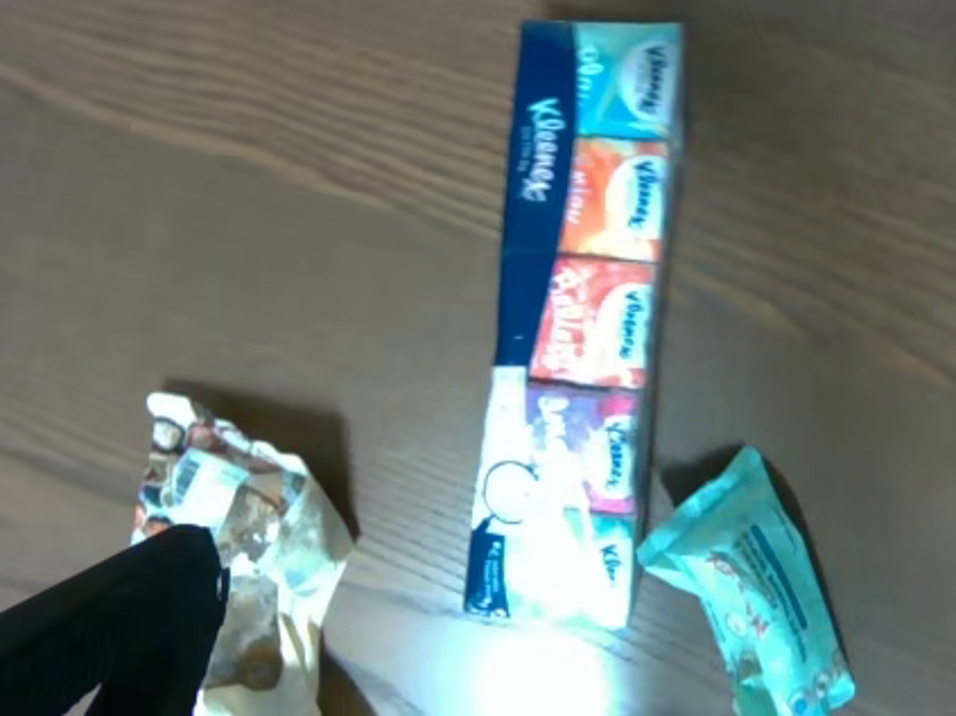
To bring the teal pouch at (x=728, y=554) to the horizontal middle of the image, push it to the left.
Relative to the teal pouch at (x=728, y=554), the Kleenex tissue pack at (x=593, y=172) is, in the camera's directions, 5.9 centimeters left, 16.6 centimeters up and 0.3 centimeters forward.
